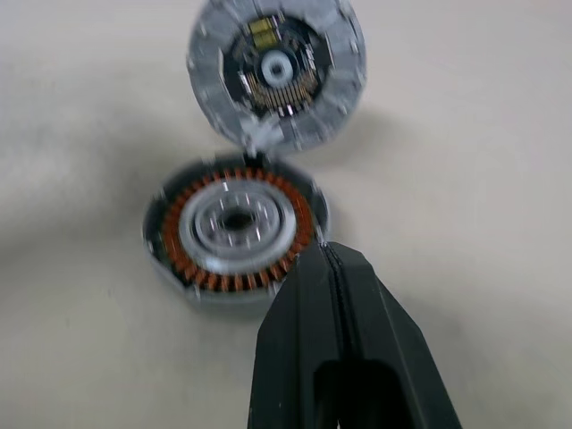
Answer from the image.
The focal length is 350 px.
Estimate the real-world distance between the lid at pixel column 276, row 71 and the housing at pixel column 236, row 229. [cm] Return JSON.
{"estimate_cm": 8.7}
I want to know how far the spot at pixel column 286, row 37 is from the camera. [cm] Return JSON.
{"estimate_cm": 18.1}
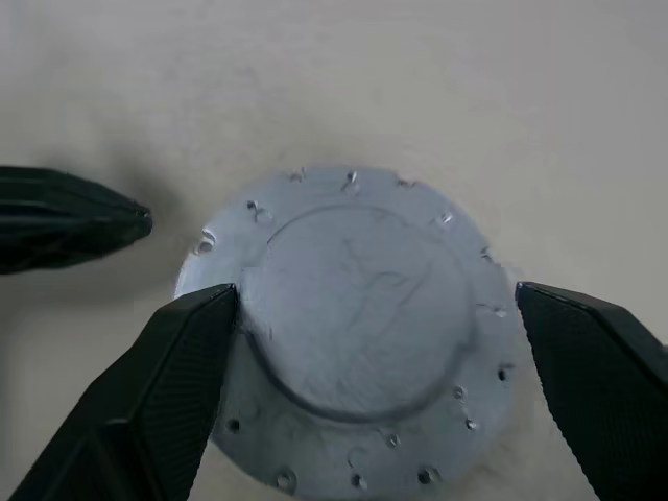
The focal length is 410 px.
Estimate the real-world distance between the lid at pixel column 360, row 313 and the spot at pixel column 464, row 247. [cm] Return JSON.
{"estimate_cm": 4.0}
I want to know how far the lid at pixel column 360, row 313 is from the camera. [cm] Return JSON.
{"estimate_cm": 9.6}
